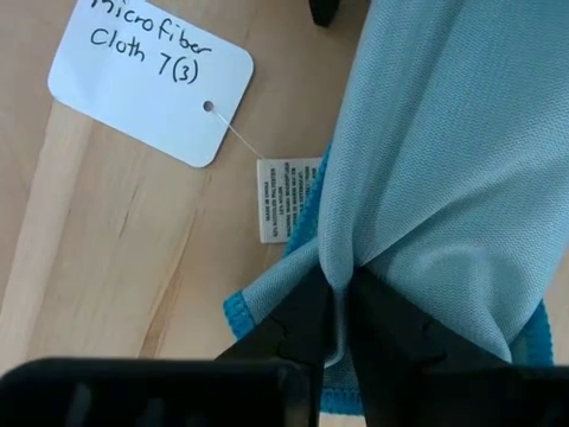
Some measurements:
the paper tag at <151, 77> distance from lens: 99mm
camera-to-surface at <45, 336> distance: 105mm
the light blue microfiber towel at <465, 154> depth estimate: 91mm
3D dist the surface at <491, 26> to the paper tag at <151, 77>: 84mm
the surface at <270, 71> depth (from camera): 99mm
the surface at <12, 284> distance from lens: 103mm
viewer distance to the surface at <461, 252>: 93mm
